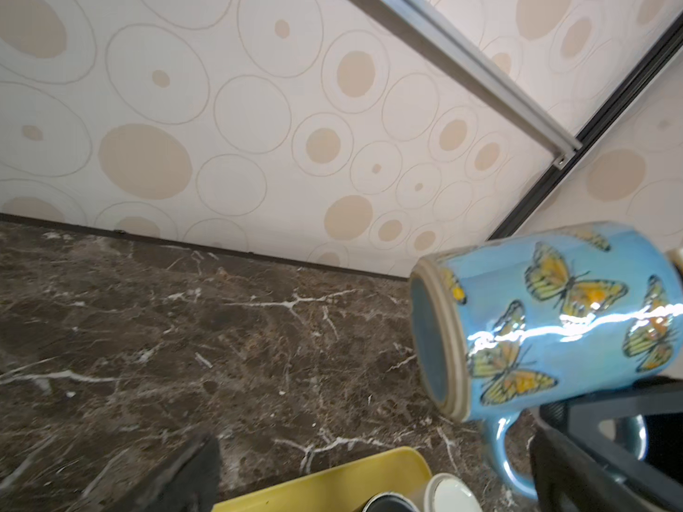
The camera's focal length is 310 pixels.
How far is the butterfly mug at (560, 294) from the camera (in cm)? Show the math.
Actual size ≈ 12.9 cm
Edges: (443, 413), (628, 226)
Size in pixels = √((628 − 443)² + (413 − 226)²) = 263 px
Depth = focal length × actual size ÷ size in pixels = 310 × 12.9 ÷ 263 = 15.2 cm
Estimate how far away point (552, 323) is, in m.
0.138
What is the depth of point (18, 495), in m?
0.243
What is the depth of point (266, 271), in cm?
55.3
